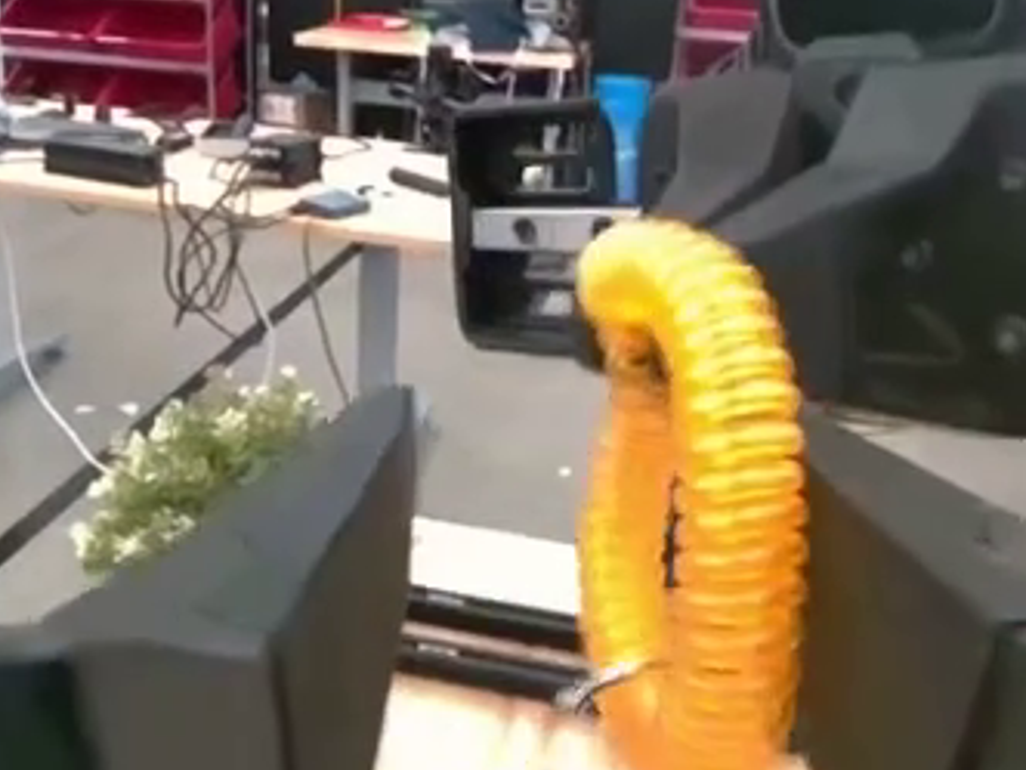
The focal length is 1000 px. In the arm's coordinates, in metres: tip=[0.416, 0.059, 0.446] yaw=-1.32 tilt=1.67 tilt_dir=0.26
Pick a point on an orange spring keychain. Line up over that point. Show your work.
Orange spring keychain: pixel (693, 644)
Where the gripper would land: (576, 436)
Error right in the image ≈ 0.011 m
Error up in the image ≈ -0.021 m
Image right, in the arm's axes = (cos(yaw), sin(yaw)) = (cos(-1.32), sin(-1.32)) = (0.248, -0.969)
Image up, in the arm's axes = (-sin(yaw), cos(yaw)) = (0.969, 0.248)
Move = error right × image right + error up × image up = 0.011 × (0.248, -0.969) + (-0.021) × (0.969, 0.248) = (-0.018, -0.016) m
Target = tip + move = (0.416, 0.059) + (-0.018, -0.016) = (0.398, 0.043) m
Distance to move = √((-0.018)² + (-0.016)²) = 0.024 m
Already lined up (within 0.02 m)? 0.024 ≥ 0.02, so no
